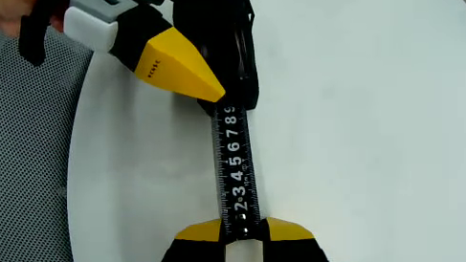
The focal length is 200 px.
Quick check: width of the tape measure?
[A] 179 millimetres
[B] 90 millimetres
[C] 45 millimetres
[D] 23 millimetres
[D]
